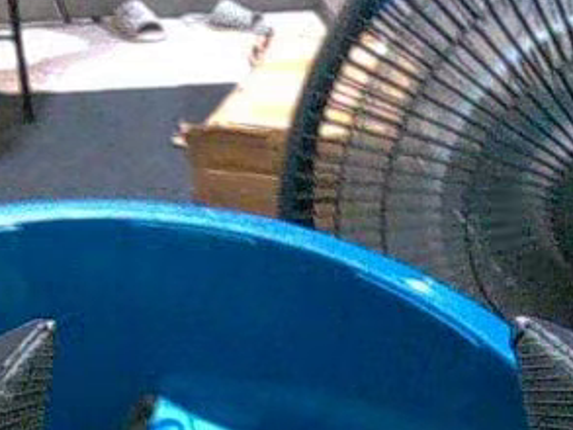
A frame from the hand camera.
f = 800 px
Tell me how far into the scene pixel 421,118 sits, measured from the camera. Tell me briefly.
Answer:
15.3 inches.
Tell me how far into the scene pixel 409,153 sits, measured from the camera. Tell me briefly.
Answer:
15.5 inches.
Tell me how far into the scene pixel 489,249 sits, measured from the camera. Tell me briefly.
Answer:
15.9 inches.
